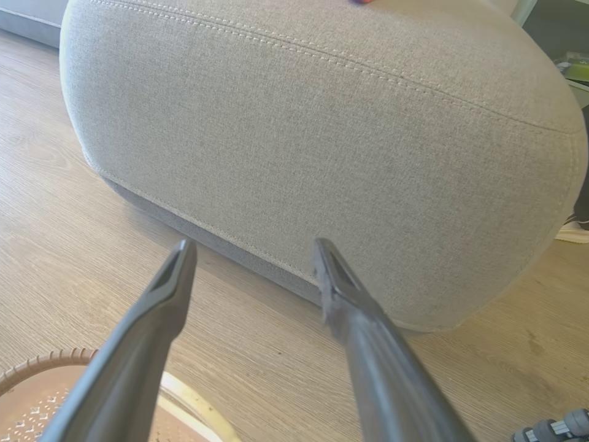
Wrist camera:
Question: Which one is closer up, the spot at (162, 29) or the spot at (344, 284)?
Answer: spot at (344, 284)

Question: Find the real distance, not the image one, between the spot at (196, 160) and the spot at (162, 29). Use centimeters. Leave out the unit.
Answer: 12.6

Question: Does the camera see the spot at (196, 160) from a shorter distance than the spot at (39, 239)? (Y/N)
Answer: Y

